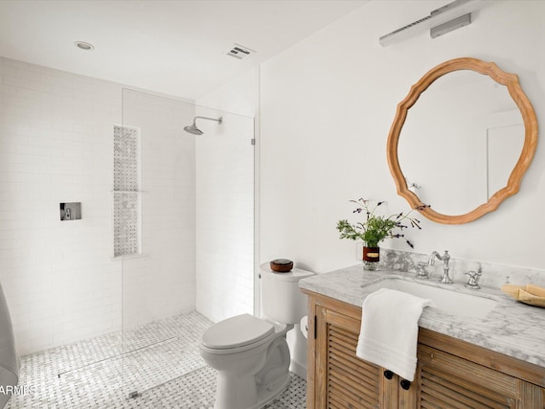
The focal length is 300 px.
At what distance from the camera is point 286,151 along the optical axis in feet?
8.09

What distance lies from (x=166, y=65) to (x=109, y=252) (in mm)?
1891

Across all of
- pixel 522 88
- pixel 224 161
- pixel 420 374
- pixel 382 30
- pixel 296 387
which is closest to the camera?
pixel 420 374

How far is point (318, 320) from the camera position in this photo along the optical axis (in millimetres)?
1474

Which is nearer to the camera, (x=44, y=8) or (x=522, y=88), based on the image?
(x=522, y=88)

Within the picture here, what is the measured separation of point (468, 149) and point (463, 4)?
67 cm

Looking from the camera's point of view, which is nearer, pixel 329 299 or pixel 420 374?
pixel 420 374

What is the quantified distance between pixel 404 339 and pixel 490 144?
995mm

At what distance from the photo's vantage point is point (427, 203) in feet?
5.29

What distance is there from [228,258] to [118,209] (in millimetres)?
978

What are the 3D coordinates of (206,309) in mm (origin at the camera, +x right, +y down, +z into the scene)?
(-573, 912, 2628)

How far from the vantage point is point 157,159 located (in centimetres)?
233

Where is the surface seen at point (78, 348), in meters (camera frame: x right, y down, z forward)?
(-1.81, 1.34, 2.83)

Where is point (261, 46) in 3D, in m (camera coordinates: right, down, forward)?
(-0.08, -1.26, 2.41)

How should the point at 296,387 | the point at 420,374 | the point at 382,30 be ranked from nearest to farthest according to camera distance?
the point at 420,374
the point at 382,30
the point at 296,387

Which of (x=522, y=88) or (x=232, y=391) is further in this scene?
(x=232, y=391)

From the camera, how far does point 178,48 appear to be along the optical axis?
243cm

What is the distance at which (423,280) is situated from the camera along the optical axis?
1.51 meters

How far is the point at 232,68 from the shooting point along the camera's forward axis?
2791mm

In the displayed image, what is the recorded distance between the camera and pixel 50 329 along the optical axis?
2.80m

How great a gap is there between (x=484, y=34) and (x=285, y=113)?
1380mm

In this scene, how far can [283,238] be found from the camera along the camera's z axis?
2.50m

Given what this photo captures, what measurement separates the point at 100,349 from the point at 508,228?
3273 millimetres
